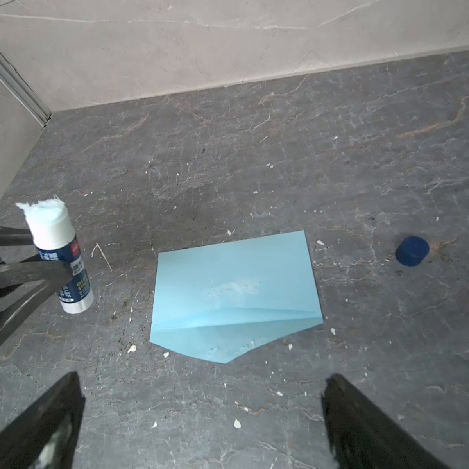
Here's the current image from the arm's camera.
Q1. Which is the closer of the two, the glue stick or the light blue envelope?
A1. glue stick

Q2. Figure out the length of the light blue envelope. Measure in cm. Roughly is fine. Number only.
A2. 22

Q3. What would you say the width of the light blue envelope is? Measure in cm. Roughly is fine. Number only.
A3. 14

